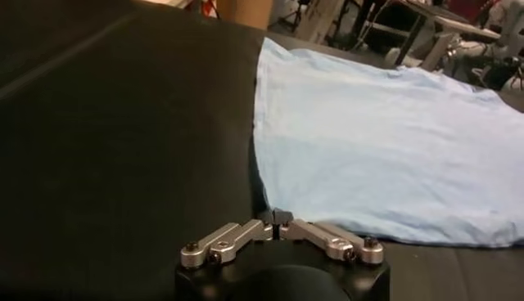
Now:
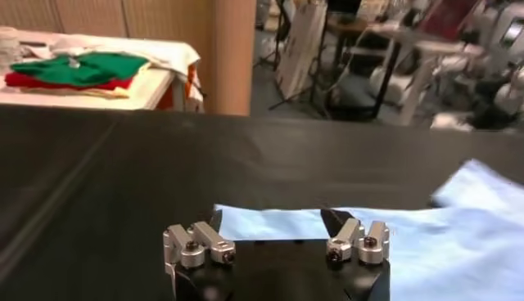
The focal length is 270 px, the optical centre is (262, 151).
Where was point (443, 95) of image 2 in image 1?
hidden
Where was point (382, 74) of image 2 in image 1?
[400, 51]
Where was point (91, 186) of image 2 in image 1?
[120, 41]
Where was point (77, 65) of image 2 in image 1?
out of view
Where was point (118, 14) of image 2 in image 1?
out of view
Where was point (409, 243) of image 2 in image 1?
[371, 123]
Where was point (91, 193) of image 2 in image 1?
[120, 45]
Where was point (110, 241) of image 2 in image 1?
[135, 73]
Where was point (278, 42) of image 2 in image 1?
[301, 4]
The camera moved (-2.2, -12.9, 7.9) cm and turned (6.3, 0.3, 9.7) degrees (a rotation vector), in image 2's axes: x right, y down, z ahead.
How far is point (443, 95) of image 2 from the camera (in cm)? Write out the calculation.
Match in image 1: hidden, so can't triangulate
Estimated depth ≈ 317.9 cm
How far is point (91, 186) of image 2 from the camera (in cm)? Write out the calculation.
Match in image 1: (120, 41)
Lens distortion: small
Corrected for the turn = (120, 41) rotated by (-6.3, -0.3, -9.7) degrees = (109, 98)
Parallax in y = 98 - 186 = -88 px
Pixels from centre = 98 - 151 = -53 px
Depth = (focal length · move down - pixels from centre · move ahead) / parallax = (270 · (-12.9) - (-53) · 7.9) / (-88) = (-3483 - (-418.7)) / (-88) = -3064.3 / (-88) = 34.8 cm
